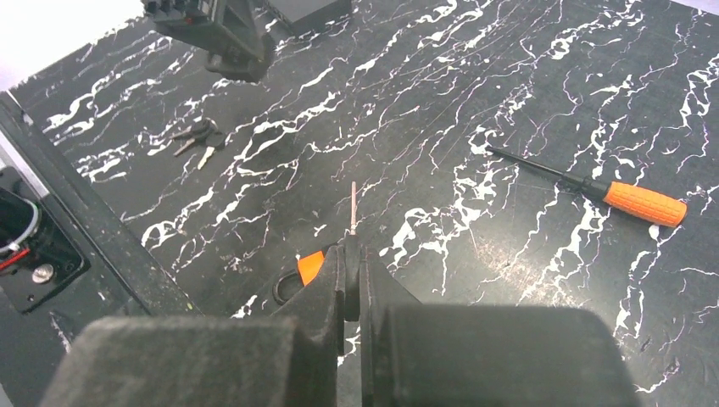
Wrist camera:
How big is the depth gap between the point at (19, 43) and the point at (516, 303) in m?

0.223

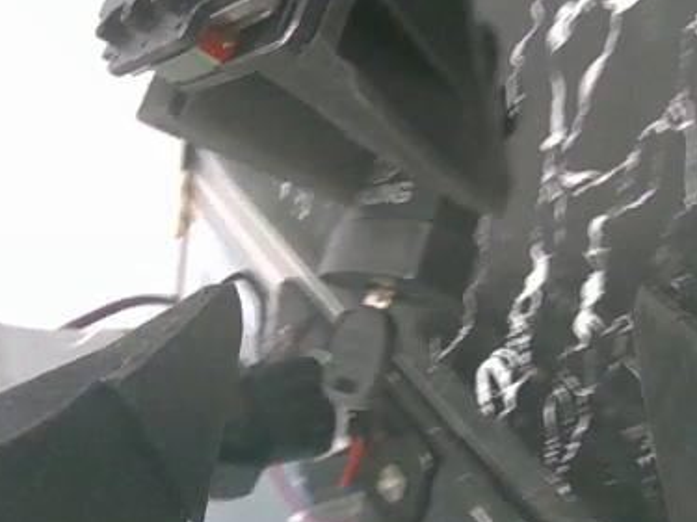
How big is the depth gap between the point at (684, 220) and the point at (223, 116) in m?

0.049

